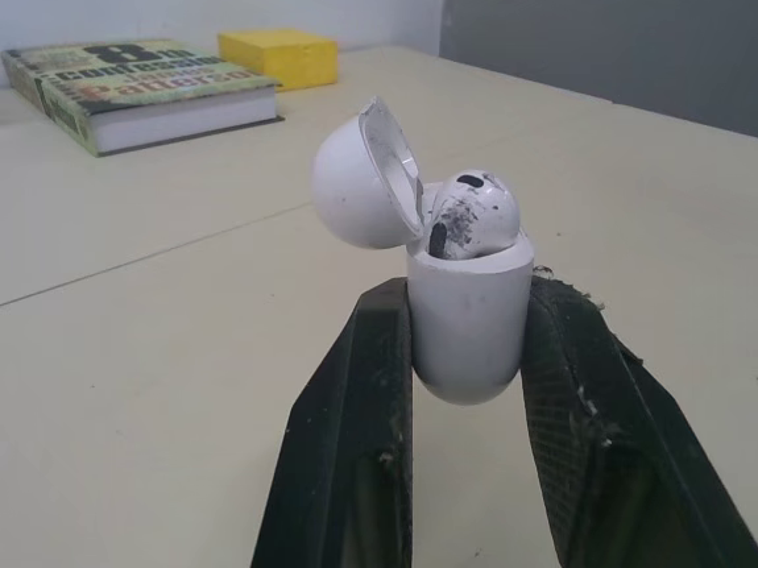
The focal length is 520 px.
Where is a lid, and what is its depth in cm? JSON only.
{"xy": [364, 175], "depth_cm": 7.4}
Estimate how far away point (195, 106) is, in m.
0.432
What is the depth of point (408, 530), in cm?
6.4
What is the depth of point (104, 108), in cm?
38.0
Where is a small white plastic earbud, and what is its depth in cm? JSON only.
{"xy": [476, 222], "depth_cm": 7.7}
